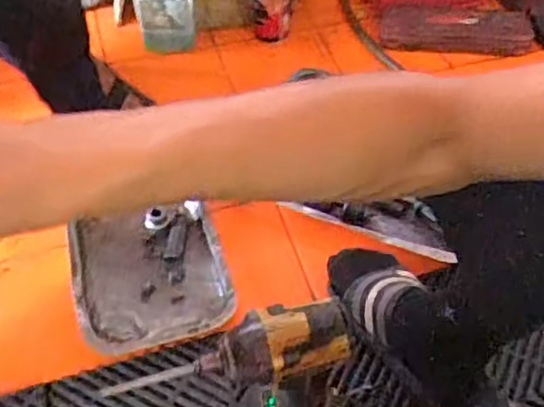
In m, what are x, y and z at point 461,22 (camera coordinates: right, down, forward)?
(0.355, -0.339, 1.180)

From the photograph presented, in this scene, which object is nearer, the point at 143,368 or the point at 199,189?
the point at 199,189

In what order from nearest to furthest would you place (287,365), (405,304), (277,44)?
(287,365)
(405,304)
(277,44)

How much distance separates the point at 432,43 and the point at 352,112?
0.898 metres

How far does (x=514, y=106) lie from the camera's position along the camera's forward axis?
0.367 meters

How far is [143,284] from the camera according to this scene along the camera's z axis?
2.854ft

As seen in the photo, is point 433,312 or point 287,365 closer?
point 287,365

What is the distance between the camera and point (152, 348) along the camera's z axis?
0.815 meters

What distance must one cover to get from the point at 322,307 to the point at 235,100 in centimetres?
26.5

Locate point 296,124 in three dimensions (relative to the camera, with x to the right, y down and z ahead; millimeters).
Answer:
(14, -45, 362)

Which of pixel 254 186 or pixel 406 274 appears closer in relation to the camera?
pixel 254 186

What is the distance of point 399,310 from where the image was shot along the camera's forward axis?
0.781 metres

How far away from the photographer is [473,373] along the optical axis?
775 millimetres

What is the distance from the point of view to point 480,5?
1.173m

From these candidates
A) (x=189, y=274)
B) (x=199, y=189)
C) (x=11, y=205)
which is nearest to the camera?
(x=11, y=205)

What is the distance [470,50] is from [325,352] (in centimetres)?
82.2

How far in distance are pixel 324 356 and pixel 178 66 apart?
757mm

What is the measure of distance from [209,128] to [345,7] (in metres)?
1.007

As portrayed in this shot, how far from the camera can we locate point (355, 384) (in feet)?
2.529

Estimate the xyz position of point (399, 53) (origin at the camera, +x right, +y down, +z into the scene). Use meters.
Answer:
(0.240, -0.282, 1.199)

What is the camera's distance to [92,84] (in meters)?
1.033

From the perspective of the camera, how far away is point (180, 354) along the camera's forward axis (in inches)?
32.34

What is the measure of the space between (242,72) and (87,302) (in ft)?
1.784
